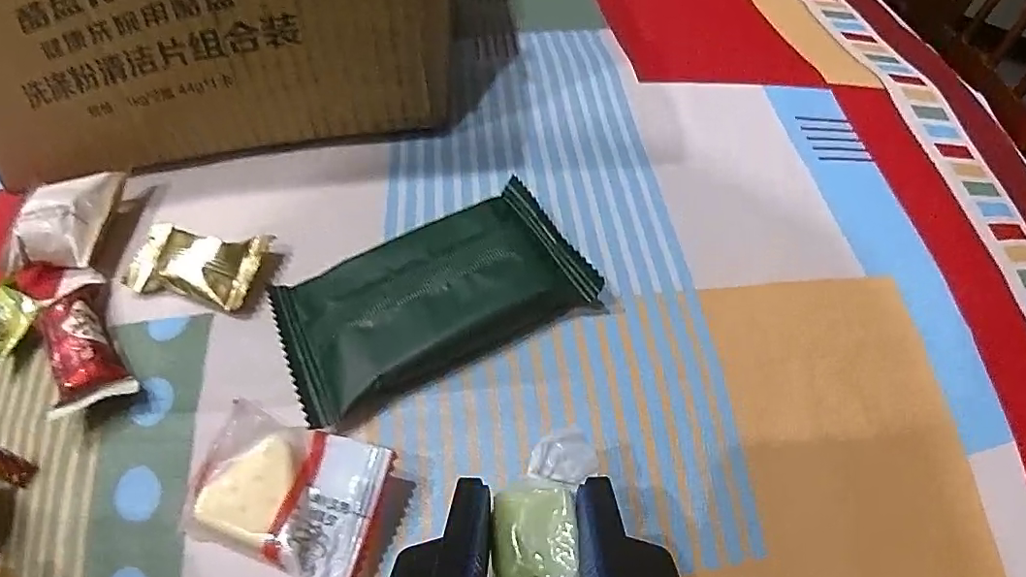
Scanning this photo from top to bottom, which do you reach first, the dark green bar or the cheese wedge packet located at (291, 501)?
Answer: The dark green bar.
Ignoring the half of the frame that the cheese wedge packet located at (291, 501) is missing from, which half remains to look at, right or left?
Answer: Left.
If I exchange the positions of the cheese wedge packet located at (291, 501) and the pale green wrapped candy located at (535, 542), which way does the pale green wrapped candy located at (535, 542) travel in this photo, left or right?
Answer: Left.
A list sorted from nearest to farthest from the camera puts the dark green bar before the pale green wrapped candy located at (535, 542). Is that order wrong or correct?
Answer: Wrong.
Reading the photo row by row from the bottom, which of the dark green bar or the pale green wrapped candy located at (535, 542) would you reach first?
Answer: The pale green wrapped candy.
